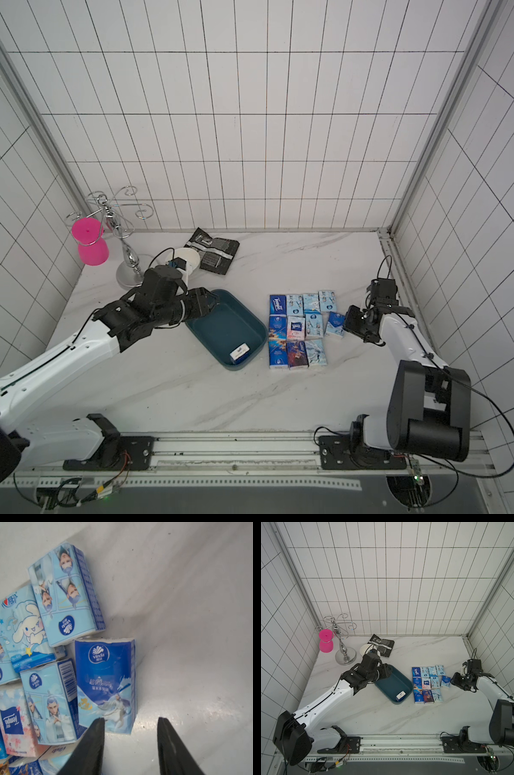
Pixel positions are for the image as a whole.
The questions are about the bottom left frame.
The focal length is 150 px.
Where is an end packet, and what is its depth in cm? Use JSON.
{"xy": [107, 685], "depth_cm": 11.2}
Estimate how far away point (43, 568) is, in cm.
13.2
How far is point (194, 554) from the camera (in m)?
0.120
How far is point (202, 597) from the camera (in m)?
0.121
